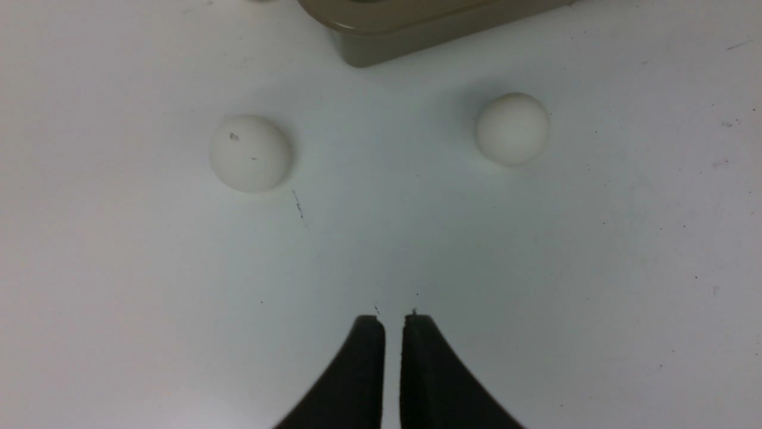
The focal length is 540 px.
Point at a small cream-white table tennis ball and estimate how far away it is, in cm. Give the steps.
Location: (514, 120)
Edges: (478, 146), (546, 112)
Size in pixels = √((546 − 478)² + (146 − 112)²) = 76 px
Actual size ≈ 4.0 cm
Distance from the camera = focal length × actual size ÷ size in pixels = 540 × 4.0 ÷ 76 = 28.4 cm
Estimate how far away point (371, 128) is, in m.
0.319
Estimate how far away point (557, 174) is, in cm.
32.7
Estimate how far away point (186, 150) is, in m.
0.300
